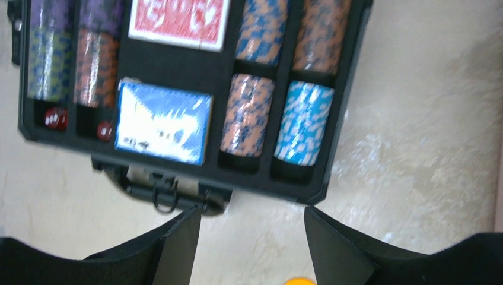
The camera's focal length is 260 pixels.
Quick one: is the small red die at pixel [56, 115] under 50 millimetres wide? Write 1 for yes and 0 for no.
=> 1
